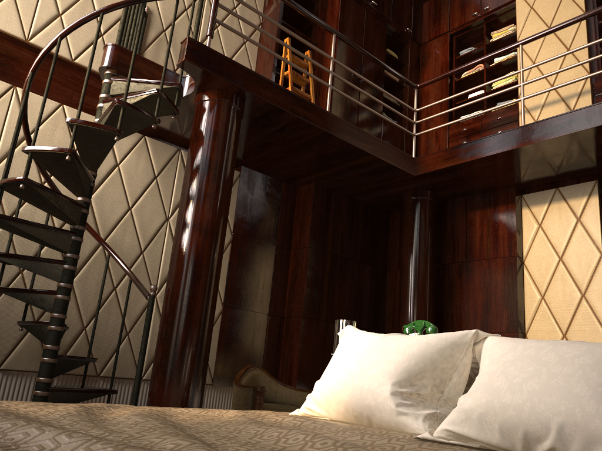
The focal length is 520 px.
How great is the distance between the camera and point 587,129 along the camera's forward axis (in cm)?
338

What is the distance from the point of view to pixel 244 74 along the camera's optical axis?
3.33m

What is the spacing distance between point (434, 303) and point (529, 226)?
1003 mm

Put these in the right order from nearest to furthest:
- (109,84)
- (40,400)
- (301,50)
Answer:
(40,400), (109,84), (301,50)

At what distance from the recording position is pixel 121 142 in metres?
3.81

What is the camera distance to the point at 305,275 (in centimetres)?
449

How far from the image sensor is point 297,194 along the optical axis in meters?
4.87

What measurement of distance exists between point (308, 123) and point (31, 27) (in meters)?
1.98

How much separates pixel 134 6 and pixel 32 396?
8.72 ft

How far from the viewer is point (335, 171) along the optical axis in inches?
175

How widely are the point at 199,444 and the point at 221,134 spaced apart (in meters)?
2.73

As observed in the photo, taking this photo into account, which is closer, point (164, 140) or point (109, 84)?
point (109, 84)

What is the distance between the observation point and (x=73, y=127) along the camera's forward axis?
8.82ft

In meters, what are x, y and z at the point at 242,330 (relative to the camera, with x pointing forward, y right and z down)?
(4.25, -0.48, 0.86)

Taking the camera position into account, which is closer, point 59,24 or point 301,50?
point 59,24

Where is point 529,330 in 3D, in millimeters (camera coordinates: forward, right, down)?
(4078, 1786, 821)

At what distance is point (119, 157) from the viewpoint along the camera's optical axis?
3784 millimetres

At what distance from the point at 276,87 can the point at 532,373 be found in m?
2.79

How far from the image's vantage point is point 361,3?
5.26 metres

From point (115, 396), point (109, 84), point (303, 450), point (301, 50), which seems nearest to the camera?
point (303, 450)

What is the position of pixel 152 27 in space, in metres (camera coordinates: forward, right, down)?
(4.13, -1.18, -1.57)

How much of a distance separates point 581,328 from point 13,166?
160 inches

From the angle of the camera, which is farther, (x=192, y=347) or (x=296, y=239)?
(x=296, y=239)
